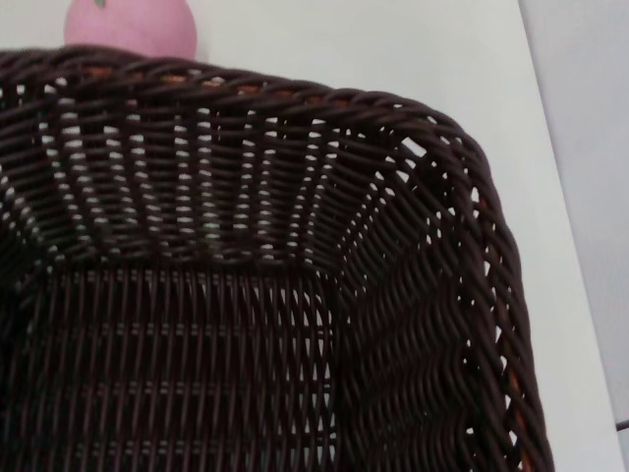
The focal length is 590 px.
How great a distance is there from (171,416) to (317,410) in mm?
76

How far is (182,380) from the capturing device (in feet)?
0.992

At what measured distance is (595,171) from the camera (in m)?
0.398

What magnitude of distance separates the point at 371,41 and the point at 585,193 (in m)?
0.191

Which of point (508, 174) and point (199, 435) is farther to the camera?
point (508, 174)

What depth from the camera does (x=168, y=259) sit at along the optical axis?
12.83 inches

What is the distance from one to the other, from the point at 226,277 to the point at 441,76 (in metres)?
0.242

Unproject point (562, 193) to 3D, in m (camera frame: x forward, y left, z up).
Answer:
(0.429, -0.173, 0.032)

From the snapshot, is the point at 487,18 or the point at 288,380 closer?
the point at 288,380

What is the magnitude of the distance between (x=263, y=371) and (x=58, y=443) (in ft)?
0.336

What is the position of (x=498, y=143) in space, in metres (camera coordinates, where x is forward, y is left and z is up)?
(0.445, -0.132, 0.070)

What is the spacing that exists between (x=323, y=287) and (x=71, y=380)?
0.461 ft

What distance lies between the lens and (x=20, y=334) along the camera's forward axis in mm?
297

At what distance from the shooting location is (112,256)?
1.045 ft

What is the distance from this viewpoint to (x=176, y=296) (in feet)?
1.055

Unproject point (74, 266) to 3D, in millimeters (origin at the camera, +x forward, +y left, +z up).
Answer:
(315, 130, -16)

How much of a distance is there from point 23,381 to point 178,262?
9.3cm

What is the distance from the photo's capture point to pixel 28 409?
0.281 meters

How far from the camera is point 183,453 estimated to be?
0.940 ft

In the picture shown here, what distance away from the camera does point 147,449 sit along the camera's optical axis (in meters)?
0.283

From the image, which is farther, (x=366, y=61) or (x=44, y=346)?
(x=366, y=61)
